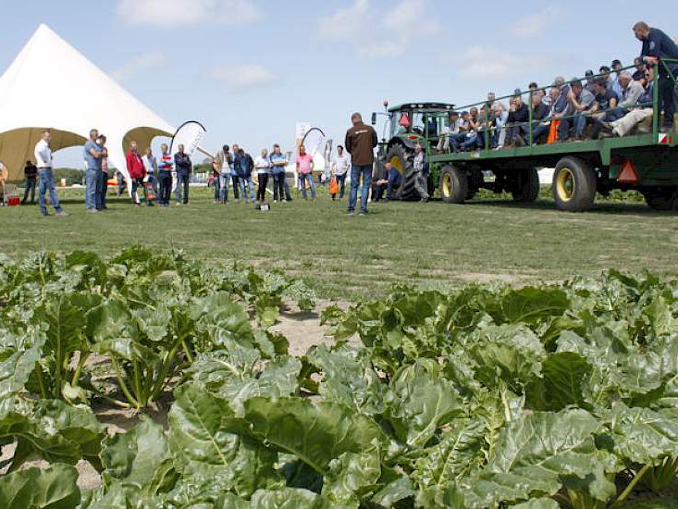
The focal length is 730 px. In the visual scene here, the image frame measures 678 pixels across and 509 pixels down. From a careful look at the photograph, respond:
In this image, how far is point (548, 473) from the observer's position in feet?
5.13

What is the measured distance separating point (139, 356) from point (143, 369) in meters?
0.36

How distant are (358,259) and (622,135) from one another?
7.23m

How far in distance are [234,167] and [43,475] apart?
23632 millimetres

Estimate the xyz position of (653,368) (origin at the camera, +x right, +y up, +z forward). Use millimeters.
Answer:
(932, -339, 2133)

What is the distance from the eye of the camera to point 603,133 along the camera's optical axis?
12926 mm

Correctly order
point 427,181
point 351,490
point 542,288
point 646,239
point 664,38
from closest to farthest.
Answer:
point 351,490 → point 542,288 → point 646,239 → point 664,38 → point 427,181

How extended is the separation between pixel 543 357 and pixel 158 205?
19737 millimetres

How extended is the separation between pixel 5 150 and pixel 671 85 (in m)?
25.4

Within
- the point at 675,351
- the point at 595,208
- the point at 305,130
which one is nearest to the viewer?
the point at 675,351

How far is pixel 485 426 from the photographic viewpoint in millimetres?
1875

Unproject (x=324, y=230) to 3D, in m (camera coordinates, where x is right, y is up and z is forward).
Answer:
(-0.22, 0.36, 10.98)

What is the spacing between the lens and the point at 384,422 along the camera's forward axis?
5.89 ft

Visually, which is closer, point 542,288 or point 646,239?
point 542,288

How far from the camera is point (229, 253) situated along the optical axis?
8121mm

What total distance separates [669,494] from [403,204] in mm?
16821

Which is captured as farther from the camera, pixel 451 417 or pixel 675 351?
pixel 675 351

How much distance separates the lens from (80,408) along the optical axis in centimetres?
193

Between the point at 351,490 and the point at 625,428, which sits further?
the point at 625,428

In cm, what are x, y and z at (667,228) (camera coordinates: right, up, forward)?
(477, 38, 1046)

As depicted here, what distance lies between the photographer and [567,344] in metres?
2.32

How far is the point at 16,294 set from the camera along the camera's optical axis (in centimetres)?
412

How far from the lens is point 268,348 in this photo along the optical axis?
267 centimetres
